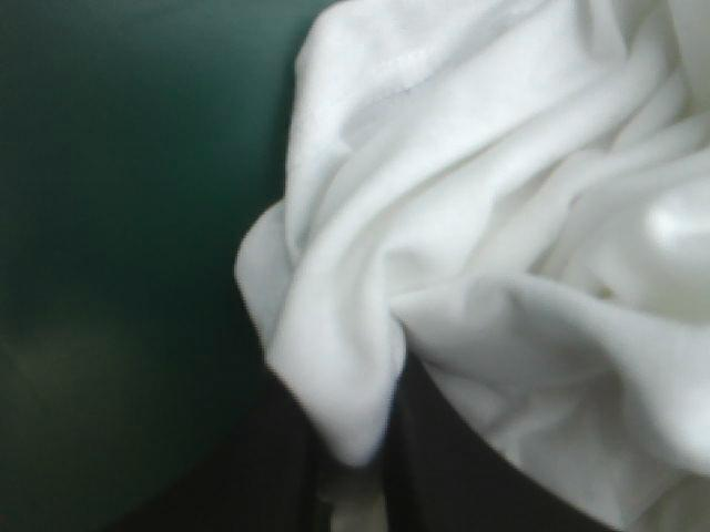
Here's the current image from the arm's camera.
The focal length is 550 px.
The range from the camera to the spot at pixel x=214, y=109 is 102 millimetres.
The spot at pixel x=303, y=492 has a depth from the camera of 78 millimetres.
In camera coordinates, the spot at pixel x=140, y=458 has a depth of 120 millimetres.
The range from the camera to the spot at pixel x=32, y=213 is 101 millimetres.
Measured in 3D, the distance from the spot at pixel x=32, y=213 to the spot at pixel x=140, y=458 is 57 millimetres.
